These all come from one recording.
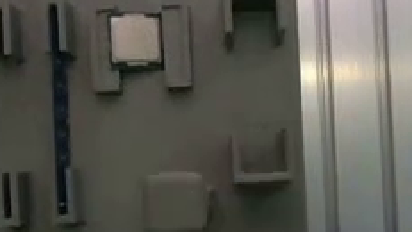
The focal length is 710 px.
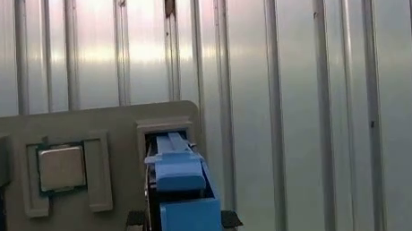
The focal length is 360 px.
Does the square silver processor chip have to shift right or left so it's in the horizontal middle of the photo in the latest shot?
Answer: right
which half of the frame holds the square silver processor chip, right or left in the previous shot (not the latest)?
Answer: left
